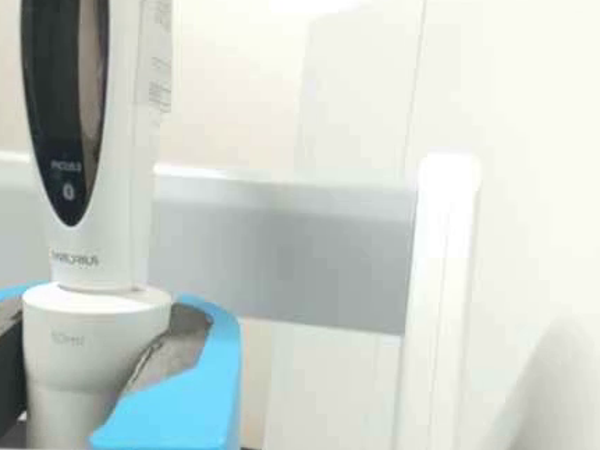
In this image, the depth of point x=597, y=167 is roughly nine inches.
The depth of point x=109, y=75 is four inches.
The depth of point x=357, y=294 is eight inches.
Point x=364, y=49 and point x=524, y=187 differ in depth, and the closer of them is point x=524, y=187.
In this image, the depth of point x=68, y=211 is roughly four inches.
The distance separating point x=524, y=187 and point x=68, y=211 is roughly eight inches.
